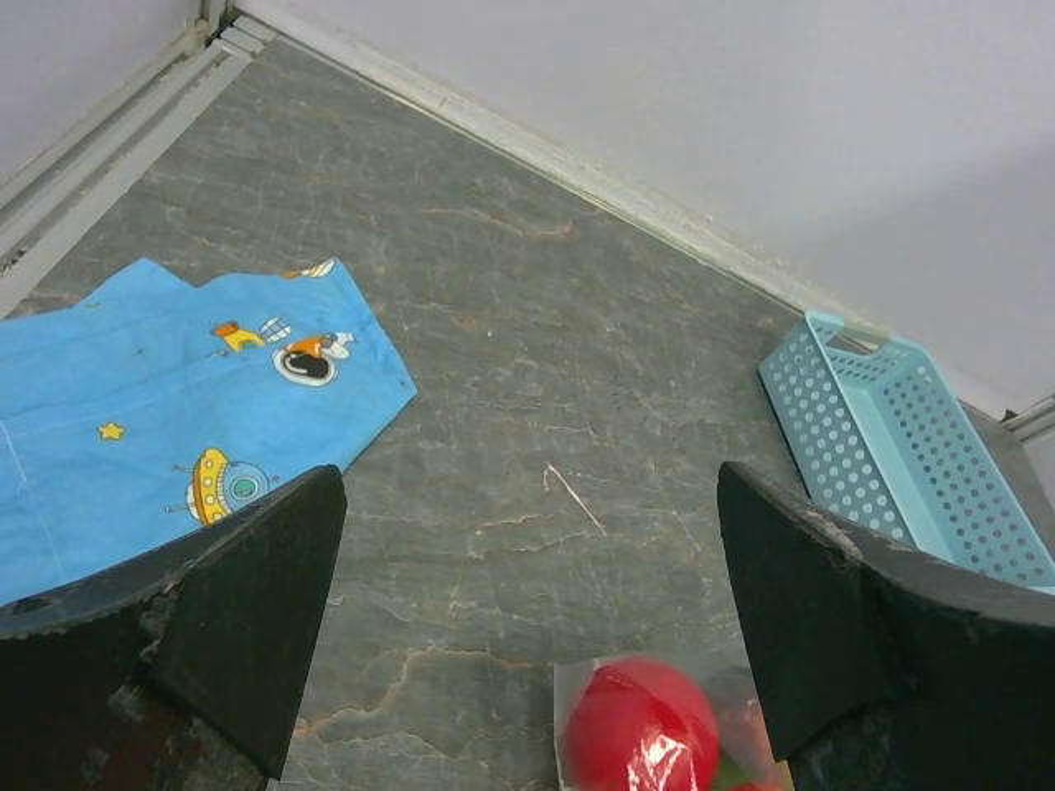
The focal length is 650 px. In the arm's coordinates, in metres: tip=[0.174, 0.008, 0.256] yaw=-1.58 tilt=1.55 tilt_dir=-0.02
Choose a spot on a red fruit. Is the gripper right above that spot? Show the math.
Red fruit: pixel (643, 725)
Where the gripper would land: (299, 707)
Error right in the image ≈ 0.143 m
Error up in the image ≈ -0.012 m
Image right, in the arm's axes = (cos(yaw), sin(yaw)) = (cos(-1.58), sin(-1.58)) = (-0.009, -1.000)
Image up, in the arm's axes = (-sin(yaw), cos(yaw)) = (1.000, -0.009)
Move = error right * image right + error up * image up = 0.143 * (-0.009, -1.000) + (-0.012) * (1.000, -0.009) = (-0.013, -0.143) m
New position = tip + move = (0.174, 0.008) + (-0.013, -0.143) = (0.161, -0.135) m
Distance to move = sqrt((-0.013)^2 + (-0.143)^2) = 0.144 m
Lined up (within 0.02 m)? 0.144 >= 0.02, so no
